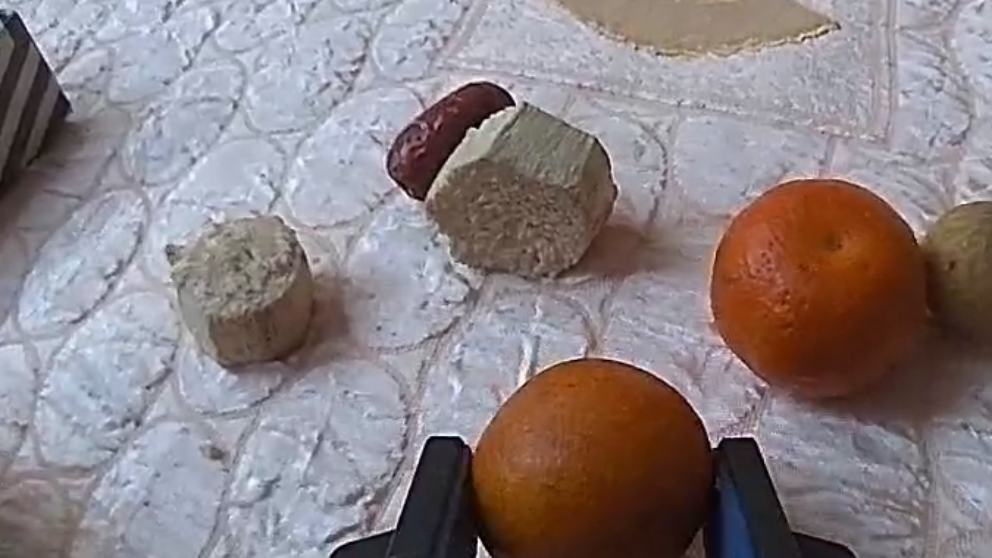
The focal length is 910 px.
Prompt: From this photo, how wide is the white chunk at 520,198?
Response: About 2.9 centimetres

Prompt: Is the breadth of the orange at 814,272 smaller than 2.3 centimetres?
Response: No

Prompt: Where along the depth axis is the orange at 814,272, counting from the camera?
Response: About 12.9 centimetres

